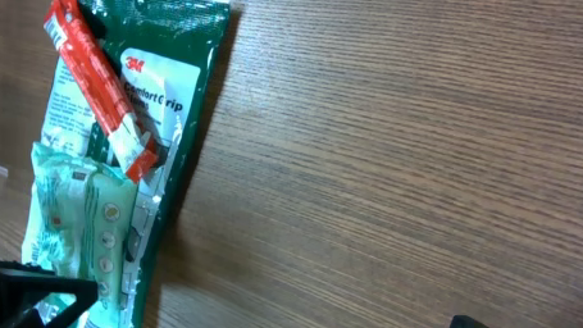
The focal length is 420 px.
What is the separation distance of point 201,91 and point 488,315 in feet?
0.631

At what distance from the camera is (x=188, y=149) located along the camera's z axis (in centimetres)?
25.7

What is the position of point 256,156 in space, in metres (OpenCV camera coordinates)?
(-0.021, -0.004, 0.245)

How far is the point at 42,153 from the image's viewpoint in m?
0.271

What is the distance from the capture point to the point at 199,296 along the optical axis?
26.3 cm

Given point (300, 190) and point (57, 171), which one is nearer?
point (300, 190)

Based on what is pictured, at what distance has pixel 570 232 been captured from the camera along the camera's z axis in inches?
7.45

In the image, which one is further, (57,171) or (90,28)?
(90,28)

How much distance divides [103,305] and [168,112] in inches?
5.52

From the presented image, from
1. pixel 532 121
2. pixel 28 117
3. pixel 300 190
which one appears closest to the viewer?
pixel 532 121

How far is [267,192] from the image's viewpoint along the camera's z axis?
24.3 cm

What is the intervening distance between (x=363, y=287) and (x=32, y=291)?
7.29 inches

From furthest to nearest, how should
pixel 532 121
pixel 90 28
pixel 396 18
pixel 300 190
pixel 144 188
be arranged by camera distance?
1. pixel 90 28
2. pixel 144 188
3. pixel 300 190
4. pixel 396 18
5. pixel 532 121

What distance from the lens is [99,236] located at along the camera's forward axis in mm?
252

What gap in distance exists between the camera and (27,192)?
329mm

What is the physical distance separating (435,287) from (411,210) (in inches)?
1.54

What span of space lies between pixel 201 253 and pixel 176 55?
0.125 m

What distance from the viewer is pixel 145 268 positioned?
10.44 inches

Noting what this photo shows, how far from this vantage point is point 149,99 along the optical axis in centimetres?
25.6

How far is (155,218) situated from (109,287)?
0.058m

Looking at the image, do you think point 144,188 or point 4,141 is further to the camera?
point 4,141

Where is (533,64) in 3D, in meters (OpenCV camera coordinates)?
(0.104, -0.043, 0.194)

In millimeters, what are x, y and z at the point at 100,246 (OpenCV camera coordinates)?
(-123, 53, 254)
